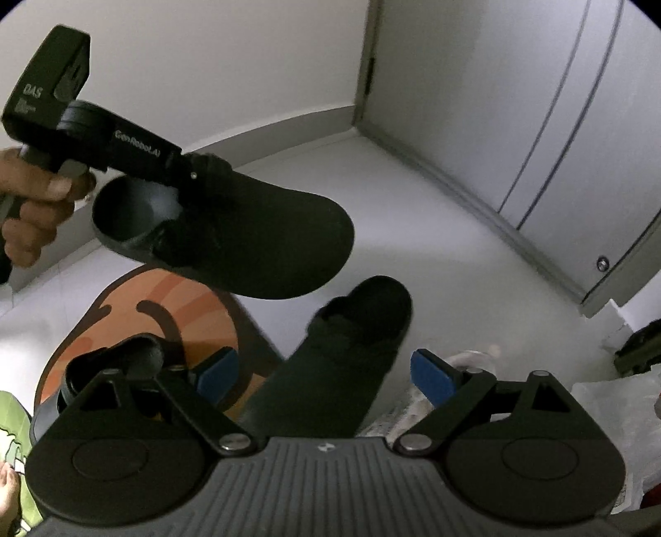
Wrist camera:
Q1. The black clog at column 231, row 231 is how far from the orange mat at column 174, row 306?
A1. About 238mm

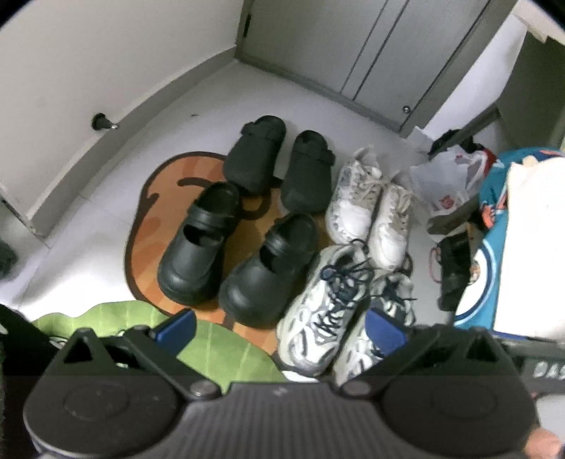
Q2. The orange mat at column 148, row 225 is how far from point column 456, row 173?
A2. About 797mm

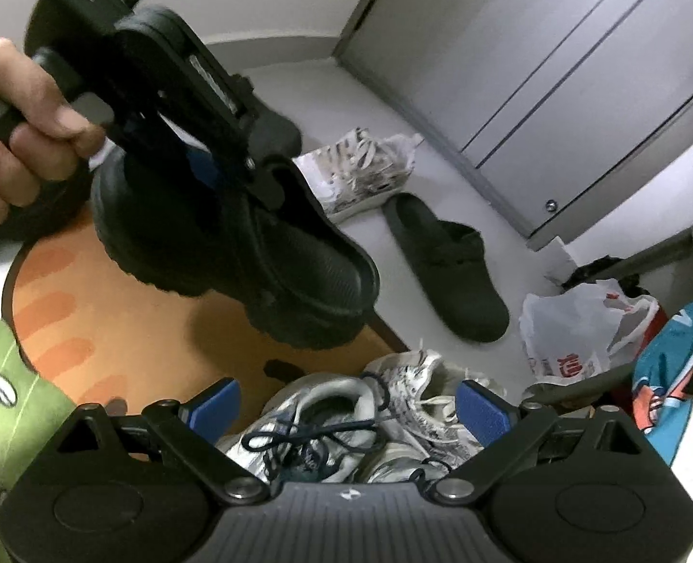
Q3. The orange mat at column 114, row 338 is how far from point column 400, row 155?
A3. About 499mm

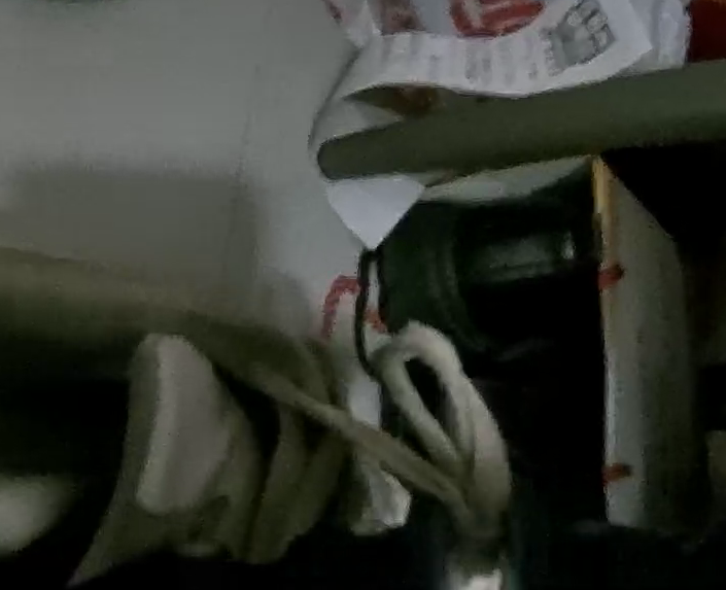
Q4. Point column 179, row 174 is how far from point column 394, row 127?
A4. About 101mm

